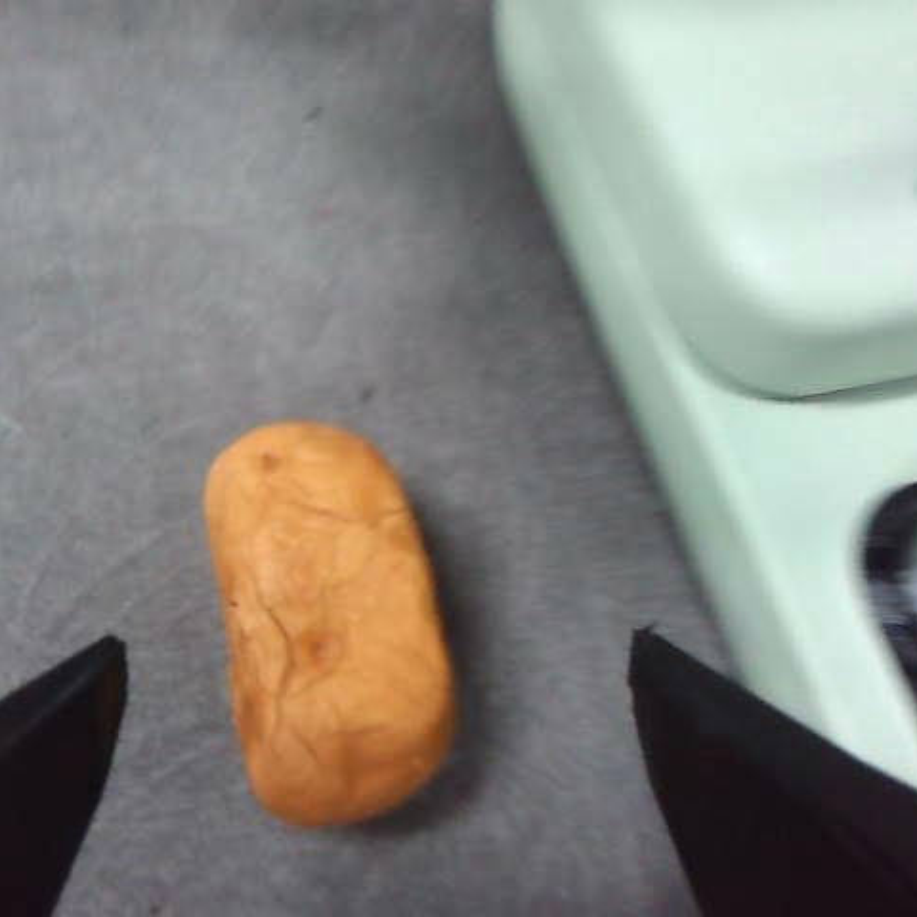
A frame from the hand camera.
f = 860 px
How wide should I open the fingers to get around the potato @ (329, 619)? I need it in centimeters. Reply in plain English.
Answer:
Side to side, the width of the potato @ (329, 619) is about 4.6 centimeters.
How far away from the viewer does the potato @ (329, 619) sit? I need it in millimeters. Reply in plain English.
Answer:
Relative to the camera, the potato @ (329, 619) sits at a depth of 182 millimeters.
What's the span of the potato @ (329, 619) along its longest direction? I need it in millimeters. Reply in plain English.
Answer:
In real life, the potato @ (329, 619) is about 90 millimeters long.
